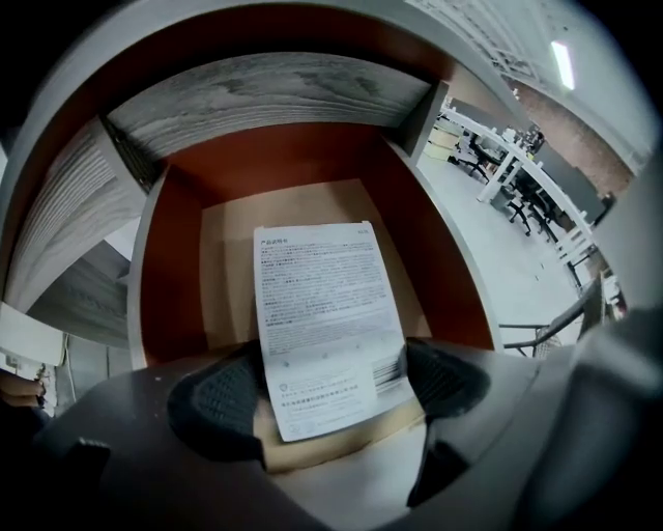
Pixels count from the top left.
The spot at pixel (322, 152) appears at a camera distance of 13.1 cm.
A string stretched from the spot at pixel (322, 152) to the white printed label @ (322, 301) would measure 13.4 cm.
Of the pair the spot at pixel (270, 287) and the spot at pixel (335, 175), the one farther out is the spot at pixel (335, 175).
From where the picture was taken, the white printed label @ (322, 301) is about 9.4 cm away.
